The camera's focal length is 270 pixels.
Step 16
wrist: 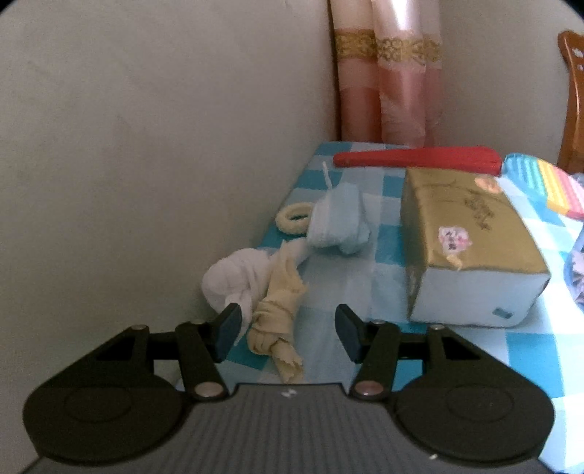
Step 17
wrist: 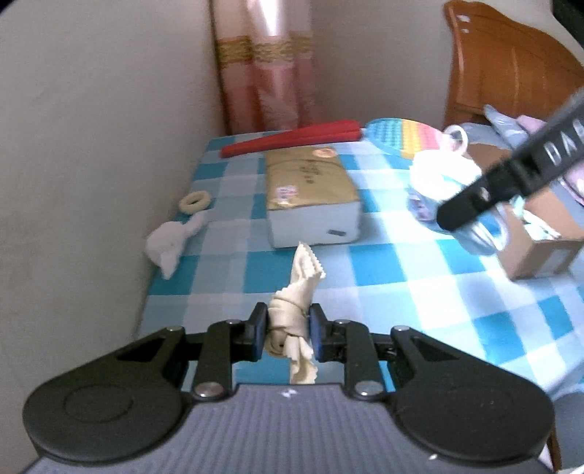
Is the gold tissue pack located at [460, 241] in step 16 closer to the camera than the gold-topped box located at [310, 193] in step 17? Yes.
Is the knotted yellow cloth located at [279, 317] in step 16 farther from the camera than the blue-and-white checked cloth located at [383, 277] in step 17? No.
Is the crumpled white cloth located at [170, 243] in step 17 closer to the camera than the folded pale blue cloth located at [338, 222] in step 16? No.
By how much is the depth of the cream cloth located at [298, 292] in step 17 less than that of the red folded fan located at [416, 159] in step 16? 19.8cm.
